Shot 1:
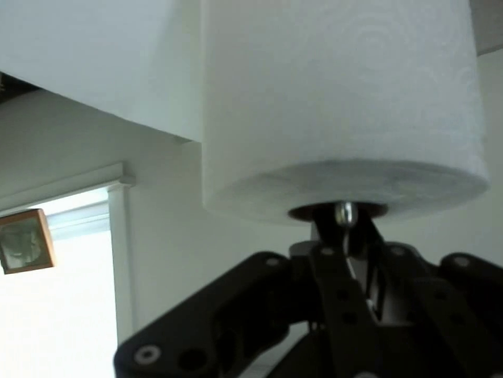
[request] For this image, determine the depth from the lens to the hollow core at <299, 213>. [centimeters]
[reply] 15.4 cm
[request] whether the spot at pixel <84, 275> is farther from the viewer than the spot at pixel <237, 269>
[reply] Yes
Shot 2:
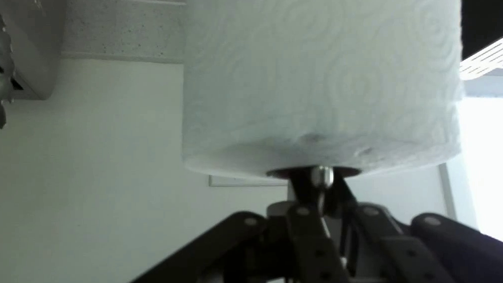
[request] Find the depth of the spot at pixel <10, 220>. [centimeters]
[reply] 50.6 cm
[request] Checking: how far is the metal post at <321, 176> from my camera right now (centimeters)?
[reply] 14.6 cm
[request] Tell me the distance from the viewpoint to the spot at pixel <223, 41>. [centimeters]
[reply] 11.7 cm
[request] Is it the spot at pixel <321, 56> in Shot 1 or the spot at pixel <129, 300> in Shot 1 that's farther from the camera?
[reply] The spot at pixel <129, 300> in Shot 1
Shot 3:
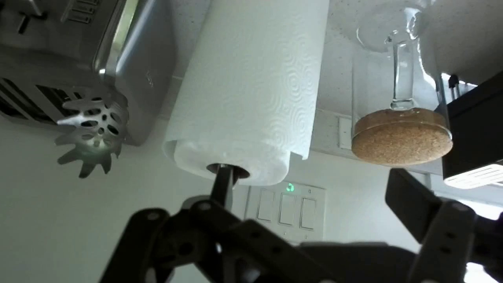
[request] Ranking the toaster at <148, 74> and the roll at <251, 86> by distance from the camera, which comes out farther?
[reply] The toaster
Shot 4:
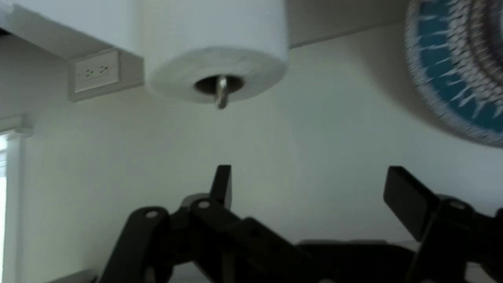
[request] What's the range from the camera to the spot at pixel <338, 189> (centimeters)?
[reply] 52.0 cm
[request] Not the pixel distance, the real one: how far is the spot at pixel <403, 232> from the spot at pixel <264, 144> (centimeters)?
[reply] 28.6 cm
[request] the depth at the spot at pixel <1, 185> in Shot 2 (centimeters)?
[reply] 51.0 cm
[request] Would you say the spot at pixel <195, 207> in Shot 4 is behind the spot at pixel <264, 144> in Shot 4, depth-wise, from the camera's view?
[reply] No
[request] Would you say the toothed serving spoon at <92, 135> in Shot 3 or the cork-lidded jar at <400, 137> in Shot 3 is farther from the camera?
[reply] The cork-lidded jar
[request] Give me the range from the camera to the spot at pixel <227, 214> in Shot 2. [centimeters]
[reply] 56.7 cm
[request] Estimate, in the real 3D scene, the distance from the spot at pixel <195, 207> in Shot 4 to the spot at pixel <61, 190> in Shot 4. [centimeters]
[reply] 71.7 cm
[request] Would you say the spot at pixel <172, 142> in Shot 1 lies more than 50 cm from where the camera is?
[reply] Yes
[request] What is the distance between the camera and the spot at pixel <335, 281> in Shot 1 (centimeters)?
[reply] 10.3 cm
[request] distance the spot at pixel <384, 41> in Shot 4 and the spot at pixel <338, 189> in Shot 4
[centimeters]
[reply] 28.9 cm
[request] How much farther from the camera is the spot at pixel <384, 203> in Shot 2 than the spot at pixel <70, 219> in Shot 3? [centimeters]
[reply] 10.3 cm
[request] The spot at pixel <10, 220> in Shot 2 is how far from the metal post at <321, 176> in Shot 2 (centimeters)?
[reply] 52.1 cm
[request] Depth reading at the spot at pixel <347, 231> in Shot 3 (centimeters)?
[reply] 61.6 cm
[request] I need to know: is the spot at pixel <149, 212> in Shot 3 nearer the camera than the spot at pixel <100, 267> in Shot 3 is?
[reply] Yes
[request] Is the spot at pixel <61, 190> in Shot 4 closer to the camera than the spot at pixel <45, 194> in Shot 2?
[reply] No
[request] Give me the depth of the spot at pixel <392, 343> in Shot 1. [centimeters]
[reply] 8.7 cm
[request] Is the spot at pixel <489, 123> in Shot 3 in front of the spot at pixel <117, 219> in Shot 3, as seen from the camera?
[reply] Yes
